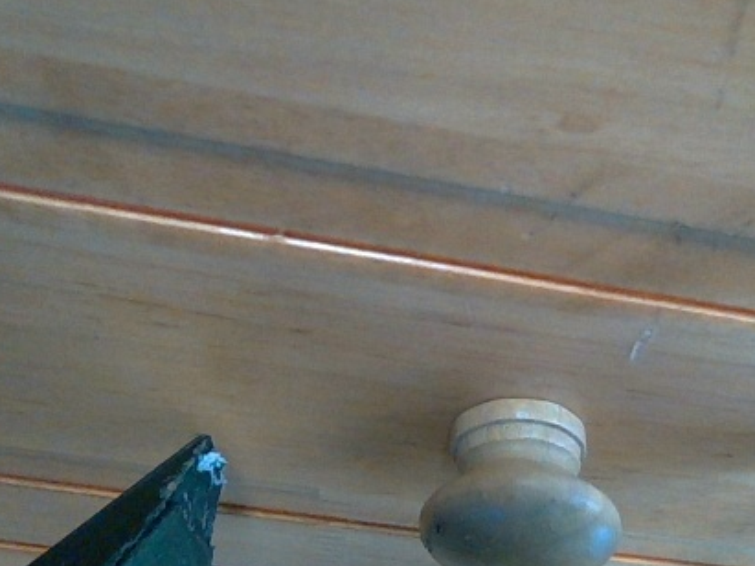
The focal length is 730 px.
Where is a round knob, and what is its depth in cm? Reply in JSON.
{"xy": [517, 526], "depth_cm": 8.6}
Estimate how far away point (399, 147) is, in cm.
6.7
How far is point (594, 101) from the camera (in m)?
0.06
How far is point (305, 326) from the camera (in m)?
0.09
